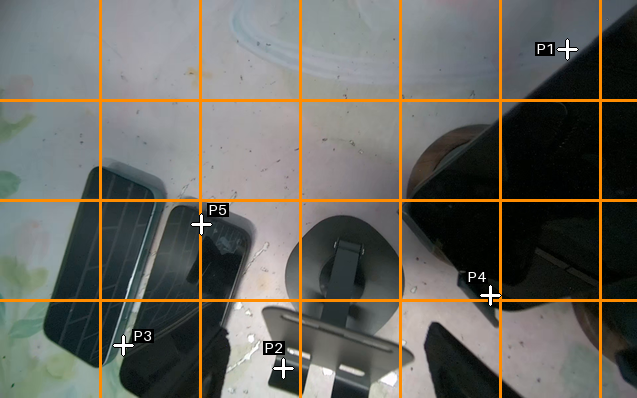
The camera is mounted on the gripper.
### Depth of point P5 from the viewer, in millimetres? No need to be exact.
Around 175mm.

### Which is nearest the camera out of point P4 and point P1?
Point P4, by the look of it.

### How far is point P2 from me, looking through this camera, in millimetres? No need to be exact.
Somewhere near 124mm.

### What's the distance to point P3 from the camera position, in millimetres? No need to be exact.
Close to 188mm.

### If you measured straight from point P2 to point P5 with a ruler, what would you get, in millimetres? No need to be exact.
I'd say 113mm.

